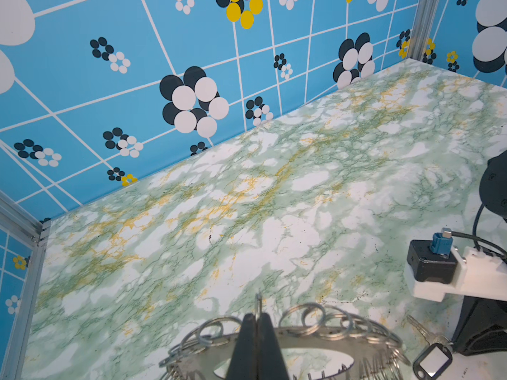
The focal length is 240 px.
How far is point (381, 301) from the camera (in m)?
0.332
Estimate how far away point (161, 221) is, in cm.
50.1
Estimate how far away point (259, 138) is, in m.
0.628
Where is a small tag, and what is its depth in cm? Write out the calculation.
Position in the image: (435, 359)
Edge pixels: (417, 378), (446, 347)
Size in the image = sqrt((446 - 417)**2 + (378 - 347)**2) = 42 px
Real size ~ 4.9 cm
Distance = focal length * real size / size in the image = 240 * 4.9 / 42 = 28.0 cm
